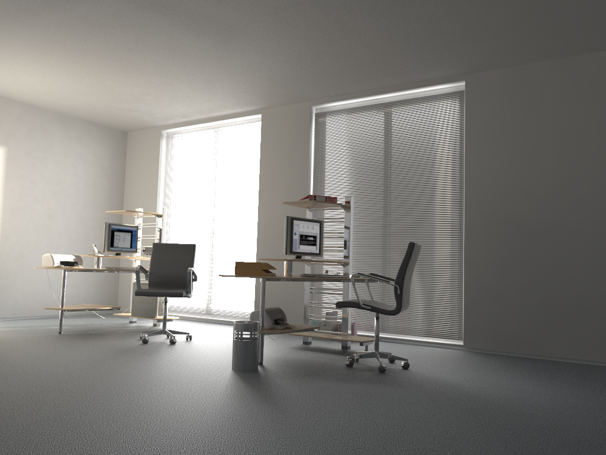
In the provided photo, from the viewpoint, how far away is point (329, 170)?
22.0 feet

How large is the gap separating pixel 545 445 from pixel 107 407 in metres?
2.29

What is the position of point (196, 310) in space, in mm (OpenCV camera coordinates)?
(-1571, 1223, 7720)

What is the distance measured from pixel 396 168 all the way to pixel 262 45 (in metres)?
2.13

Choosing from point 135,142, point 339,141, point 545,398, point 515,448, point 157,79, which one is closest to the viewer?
point 515,448

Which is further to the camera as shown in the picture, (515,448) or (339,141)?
(339,141)

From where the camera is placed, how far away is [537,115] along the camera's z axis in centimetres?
536

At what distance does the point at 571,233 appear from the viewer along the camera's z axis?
16.7 feet

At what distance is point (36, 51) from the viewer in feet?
18.1

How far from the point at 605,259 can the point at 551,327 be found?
82cm

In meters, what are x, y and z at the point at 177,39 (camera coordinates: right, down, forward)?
(-1.22, -1.83, 5.12)

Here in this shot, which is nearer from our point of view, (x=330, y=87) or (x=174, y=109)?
(x=330, y=87)

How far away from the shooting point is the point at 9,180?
7.12 m

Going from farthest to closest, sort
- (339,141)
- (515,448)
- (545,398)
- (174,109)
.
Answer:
(174,109) → (339,141) → (545,398) → (515,448)

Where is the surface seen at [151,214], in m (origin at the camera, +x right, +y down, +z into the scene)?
(-1.98, -0.17, 6.87)

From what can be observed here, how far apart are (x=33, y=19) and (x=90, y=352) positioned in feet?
10.1

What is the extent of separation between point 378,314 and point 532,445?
6.78ft

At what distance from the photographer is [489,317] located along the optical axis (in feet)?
17.8

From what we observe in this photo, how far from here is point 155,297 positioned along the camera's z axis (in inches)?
258

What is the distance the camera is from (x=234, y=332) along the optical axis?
4.13 metres

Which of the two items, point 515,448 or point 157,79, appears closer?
point 515,448

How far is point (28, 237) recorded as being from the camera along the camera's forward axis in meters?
7.33

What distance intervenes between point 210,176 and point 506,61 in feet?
14.6
